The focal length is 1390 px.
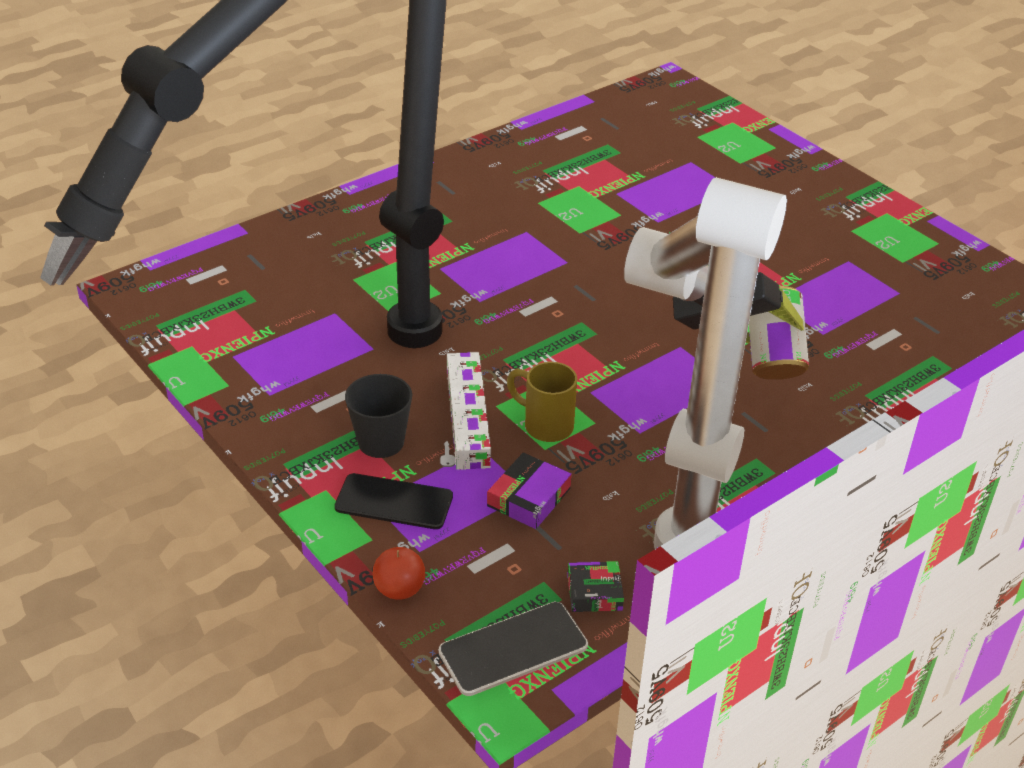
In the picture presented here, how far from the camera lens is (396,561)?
1.628 meters

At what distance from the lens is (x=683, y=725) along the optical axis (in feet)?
4.067

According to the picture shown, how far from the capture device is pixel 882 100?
13.903ft

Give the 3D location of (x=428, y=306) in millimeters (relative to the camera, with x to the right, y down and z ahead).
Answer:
(-120, -111, 2001)

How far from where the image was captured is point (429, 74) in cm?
176.6

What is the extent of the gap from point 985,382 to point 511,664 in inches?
24.64

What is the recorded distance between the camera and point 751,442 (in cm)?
188.0

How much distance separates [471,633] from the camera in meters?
1.611

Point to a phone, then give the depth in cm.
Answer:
(512, 648), 159.6 cm

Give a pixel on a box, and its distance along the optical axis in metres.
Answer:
(529, 490), 1.762 metres

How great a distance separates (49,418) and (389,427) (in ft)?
5.058

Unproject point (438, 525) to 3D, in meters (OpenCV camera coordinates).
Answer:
(-0.092, 0.177, 1.741)

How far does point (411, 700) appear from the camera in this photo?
2.523m

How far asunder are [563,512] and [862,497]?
0.610m

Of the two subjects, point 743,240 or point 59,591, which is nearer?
point 743,240

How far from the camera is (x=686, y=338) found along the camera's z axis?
204.7 cm

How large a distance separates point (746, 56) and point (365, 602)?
3207 mm

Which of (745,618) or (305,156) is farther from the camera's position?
(305,156)

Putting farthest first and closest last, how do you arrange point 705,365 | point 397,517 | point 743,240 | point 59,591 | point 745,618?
point 59,591 → point 397,517 → point 705,365 → point 743,240 → point 745,618
